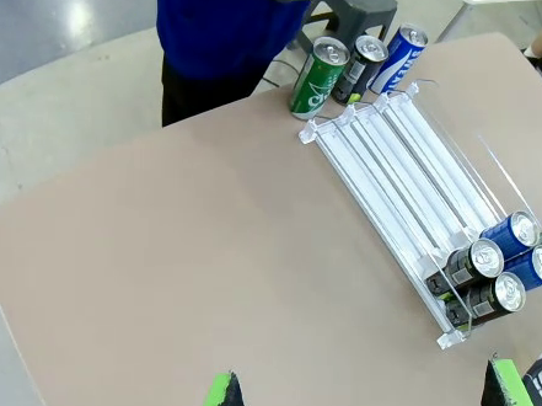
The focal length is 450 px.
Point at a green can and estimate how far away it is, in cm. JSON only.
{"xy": [328, 57], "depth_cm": 55.2}
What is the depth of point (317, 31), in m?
1.88
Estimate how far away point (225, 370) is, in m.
0.51
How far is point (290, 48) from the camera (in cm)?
190.8
